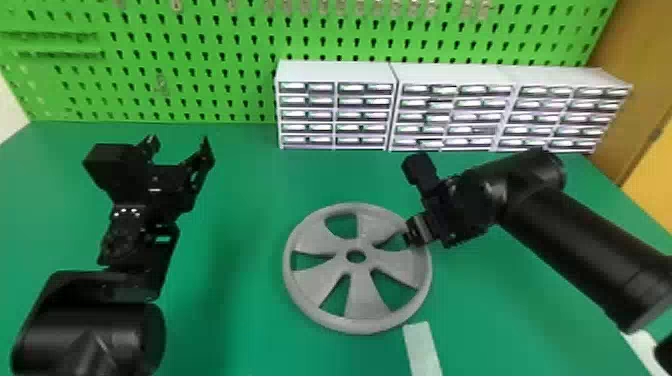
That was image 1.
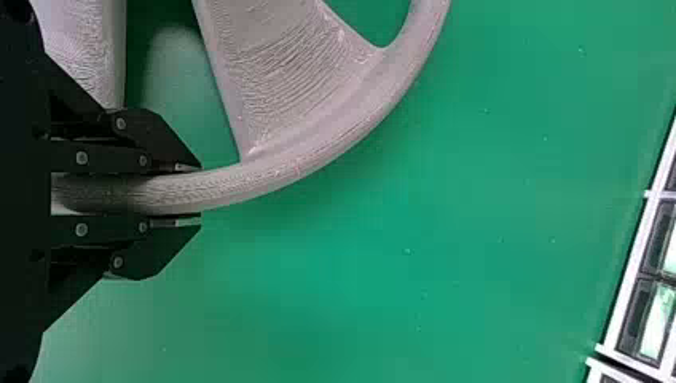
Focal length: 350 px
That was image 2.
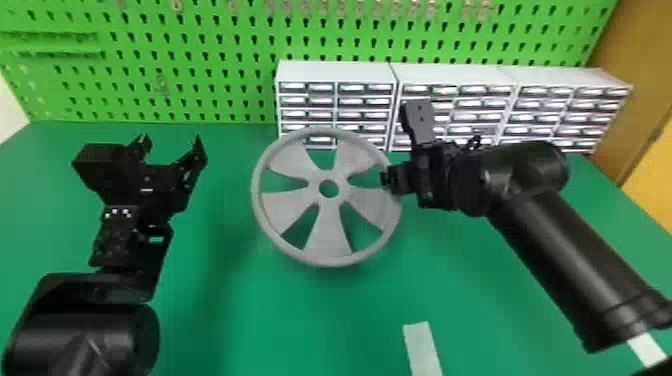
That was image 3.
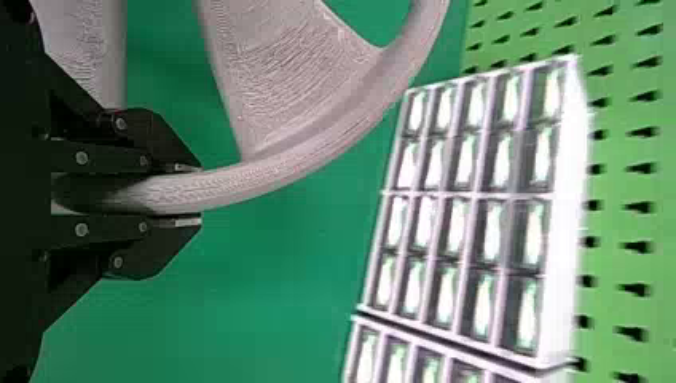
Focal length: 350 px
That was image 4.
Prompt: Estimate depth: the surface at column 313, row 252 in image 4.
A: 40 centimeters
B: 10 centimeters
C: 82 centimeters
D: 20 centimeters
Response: A

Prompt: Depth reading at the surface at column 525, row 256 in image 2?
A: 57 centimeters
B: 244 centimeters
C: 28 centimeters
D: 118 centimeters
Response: C

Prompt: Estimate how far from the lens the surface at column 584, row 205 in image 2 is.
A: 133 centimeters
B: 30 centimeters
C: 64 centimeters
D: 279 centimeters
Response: B

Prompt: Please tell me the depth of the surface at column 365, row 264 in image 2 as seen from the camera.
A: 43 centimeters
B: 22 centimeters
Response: B

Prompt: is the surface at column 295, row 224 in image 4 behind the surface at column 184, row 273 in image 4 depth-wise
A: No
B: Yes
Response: B

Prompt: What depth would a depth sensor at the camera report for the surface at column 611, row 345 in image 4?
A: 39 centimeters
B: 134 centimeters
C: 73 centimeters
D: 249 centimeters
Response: A

